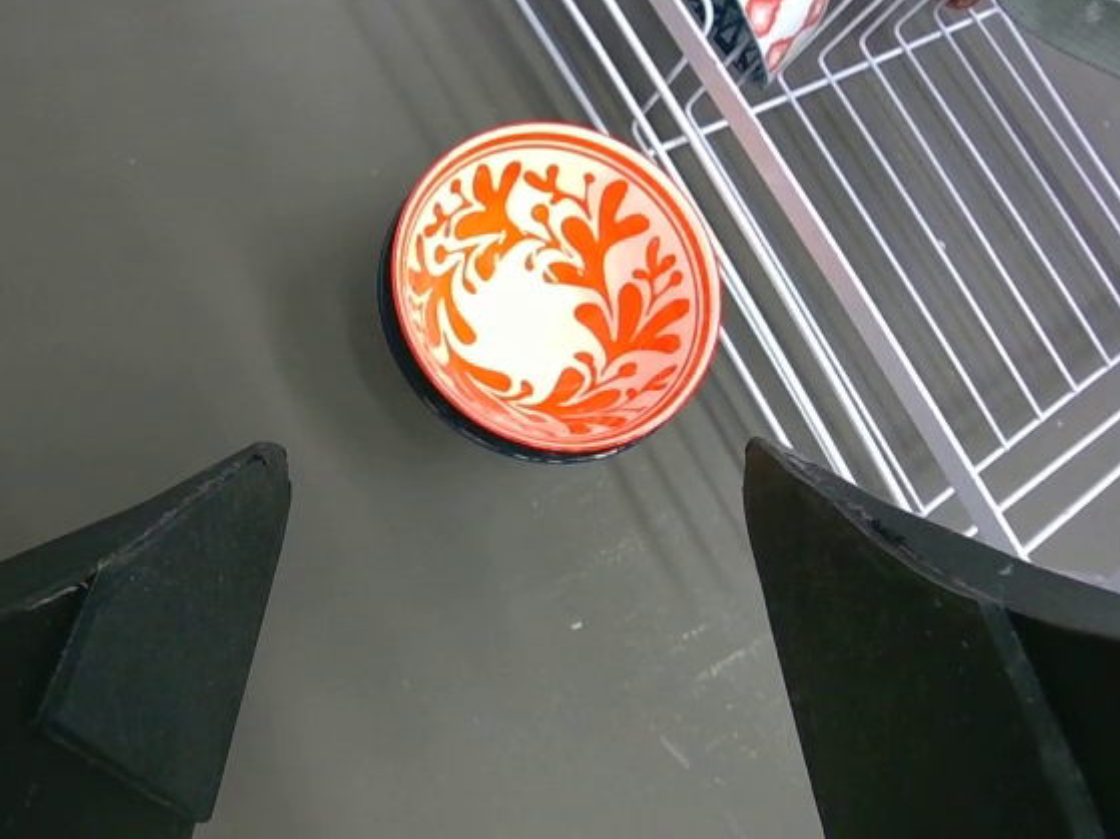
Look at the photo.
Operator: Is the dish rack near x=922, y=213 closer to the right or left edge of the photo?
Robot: right
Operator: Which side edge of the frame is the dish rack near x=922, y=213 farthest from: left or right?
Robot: left
